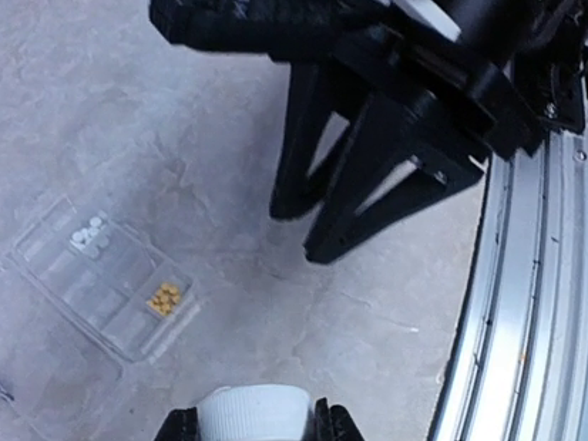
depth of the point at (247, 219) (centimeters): 33.9
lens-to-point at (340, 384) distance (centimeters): 27.7
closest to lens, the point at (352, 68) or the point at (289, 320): point at (352, 68)
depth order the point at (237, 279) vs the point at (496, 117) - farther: point at (237, 279)
